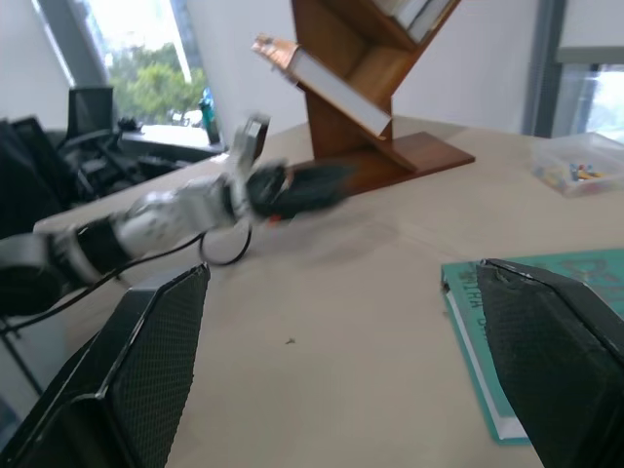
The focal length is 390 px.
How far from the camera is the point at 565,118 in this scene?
81.6cm

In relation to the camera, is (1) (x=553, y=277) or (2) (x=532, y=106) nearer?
(1) (x=553, y=277)

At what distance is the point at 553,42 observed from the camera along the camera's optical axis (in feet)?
2.484

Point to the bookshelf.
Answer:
[370,78]

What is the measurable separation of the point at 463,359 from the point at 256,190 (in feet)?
0.828

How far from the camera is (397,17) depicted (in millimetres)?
480

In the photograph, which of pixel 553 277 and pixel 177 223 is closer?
pixel 553 277

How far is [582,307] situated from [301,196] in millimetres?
344

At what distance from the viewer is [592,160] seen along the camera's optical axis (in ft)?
1.590

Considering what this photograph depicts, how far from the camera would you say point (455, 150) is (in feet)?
2.092

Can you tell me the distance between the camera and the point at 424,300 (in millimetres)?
364

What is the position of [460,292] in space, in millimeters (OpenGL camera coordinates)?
(131, -49, -325)

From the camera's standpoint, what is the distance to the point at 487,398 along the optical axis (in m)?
0.267

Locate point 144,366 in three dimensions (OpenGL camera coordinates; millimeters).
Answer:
(-28, -23, -66)

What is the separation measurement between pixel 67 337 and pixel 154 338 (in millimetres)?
414

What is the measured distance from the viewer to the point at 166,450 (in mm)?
72

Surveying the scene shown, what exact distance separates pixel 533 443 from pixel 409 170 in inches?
21.19
